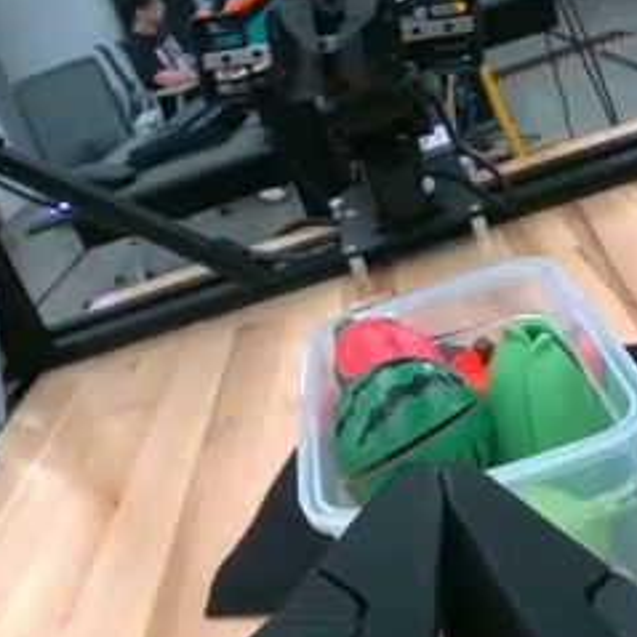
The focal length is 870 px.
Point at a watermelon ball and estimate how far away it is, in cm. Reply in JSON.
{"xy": [409, 411], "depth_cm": 30.5}
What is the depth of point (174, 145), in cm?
119.7
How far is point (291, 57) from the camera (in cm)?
54.0
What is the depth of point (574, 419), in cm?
31.6
